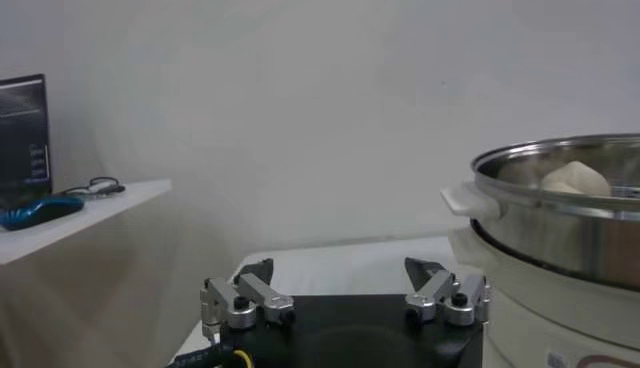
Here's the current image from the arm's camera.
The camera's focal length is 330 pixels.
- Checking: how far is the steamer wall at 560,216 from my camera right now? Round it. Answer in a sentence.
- The steamer wall at 560,216 is at a depth of 10 inches.
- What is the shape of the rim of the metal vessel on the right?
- The rim of the vessel is round.
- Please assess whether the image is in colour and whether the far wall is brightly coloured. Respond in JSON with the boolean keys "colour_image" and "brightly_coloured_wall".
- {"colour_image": true, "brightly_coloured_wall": false}
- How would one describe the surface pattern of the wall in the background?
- Plain, with no pattern
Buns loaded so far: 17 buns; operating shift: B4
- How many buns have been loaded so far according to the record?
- 17 buns
